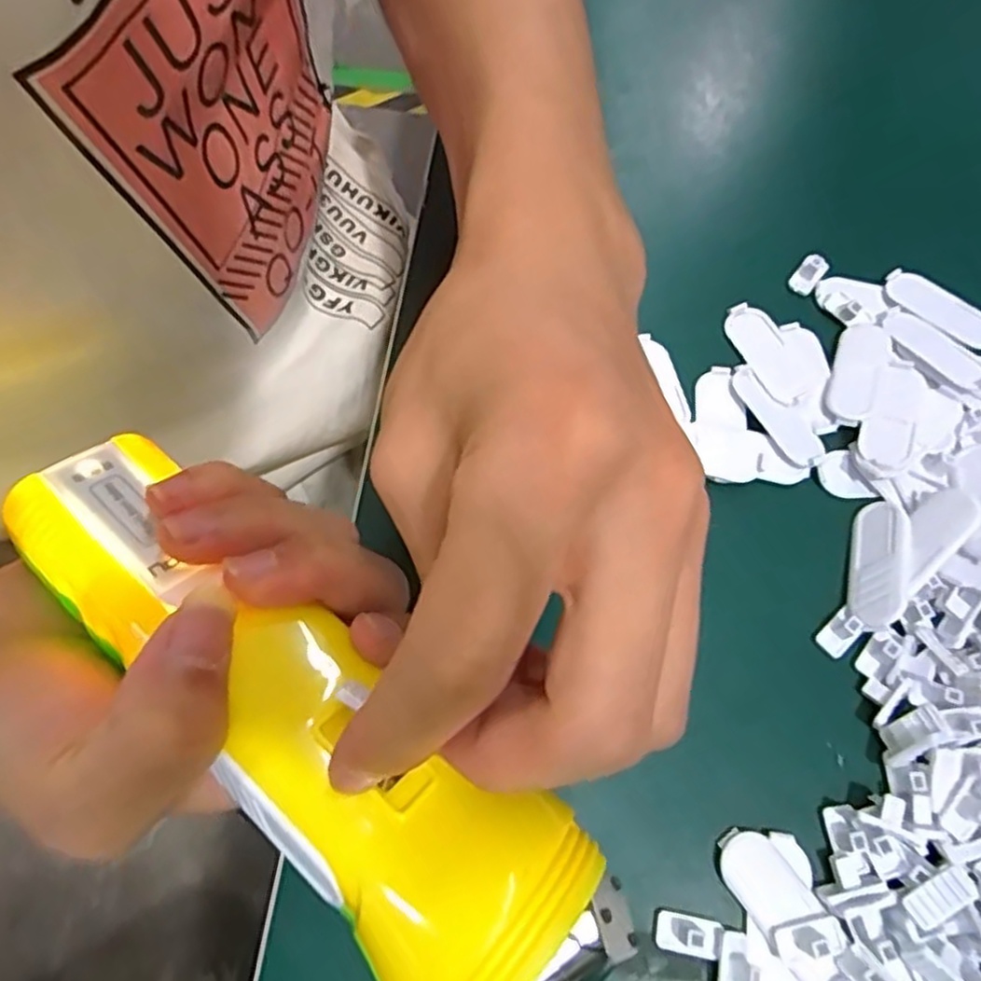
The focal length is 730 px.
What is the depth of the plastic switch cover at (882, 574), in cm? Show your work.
Endpoints: (884, 501), (873, 632)
True span ≈ 4.7 cm
Apparent span = √((884 − 873)² + (632 − 501)²) = 131 px
Depth = focal length × true span ÷ apparent span = 730 × 4.7 ÷ 131 = 26.2 cm
